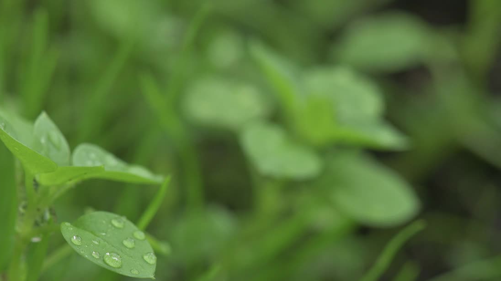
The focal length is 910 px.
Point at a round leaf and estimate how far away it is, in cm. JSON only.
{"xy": [112, 244], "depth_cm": 11.7}
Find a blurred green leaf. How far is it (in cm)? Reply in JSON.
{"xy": [368, 191], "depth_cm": 19.0}
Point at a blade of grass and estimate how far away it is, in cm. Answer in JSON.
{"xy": [377, 268], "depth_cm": 14.9}
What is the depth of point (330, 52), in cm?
28.0
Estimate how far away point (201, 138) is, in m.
0.248
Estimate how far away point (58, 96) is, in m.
0.227
